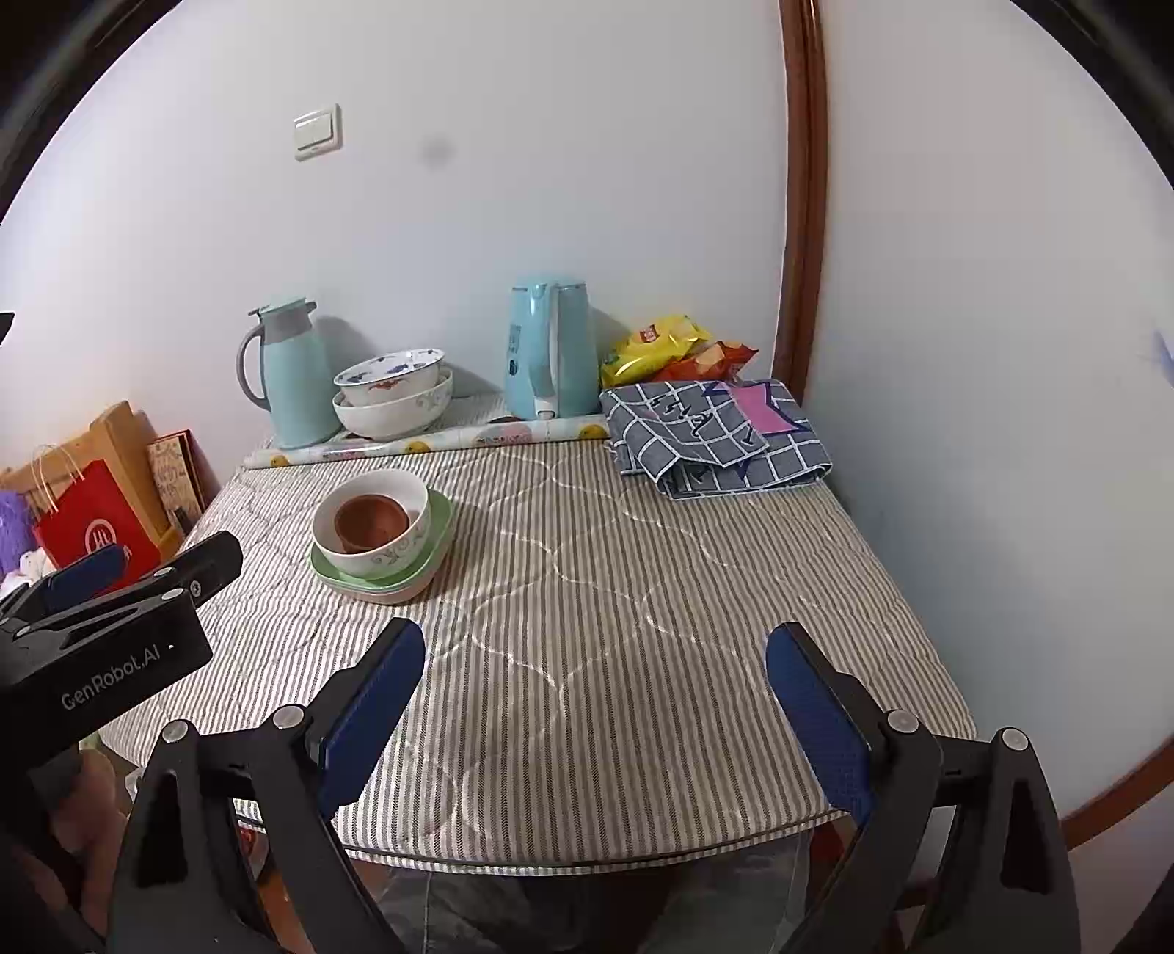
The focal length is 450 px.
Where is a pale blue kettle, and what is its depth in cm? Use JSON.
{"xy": [552, 362], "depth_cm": 58.5}
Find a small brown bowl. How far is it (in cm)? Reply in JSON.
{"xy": [368, 521], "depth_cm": 39.7}
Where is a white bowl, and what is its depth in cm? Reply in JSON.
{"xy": [405, 488], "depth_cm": 42.4}
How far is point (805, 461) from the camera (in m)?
0.519
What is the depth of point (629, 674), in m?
0.339
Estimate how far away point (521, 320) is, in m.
0.583
